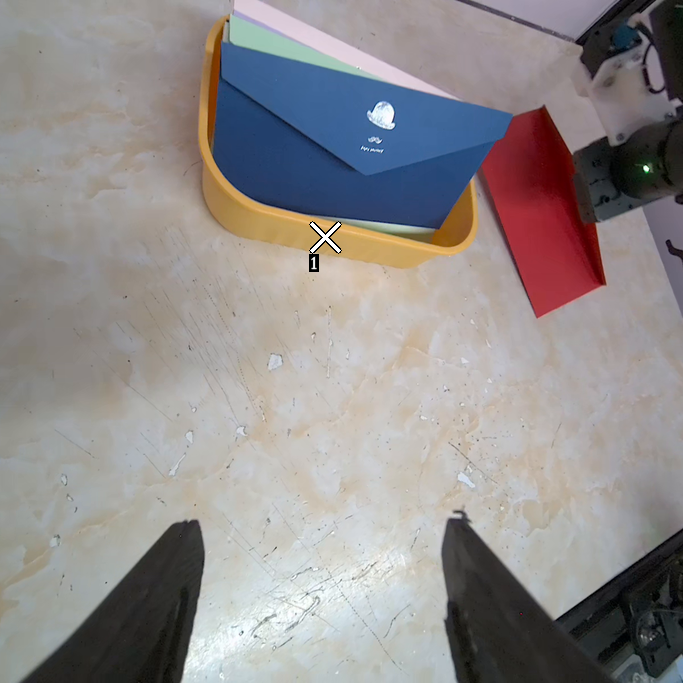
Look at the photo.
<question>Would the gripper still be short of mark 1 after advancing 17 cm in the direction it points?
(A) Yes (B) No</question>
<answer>A</answer>
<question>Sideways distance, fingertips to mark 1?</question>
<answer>right by 0.9 cm</answer>
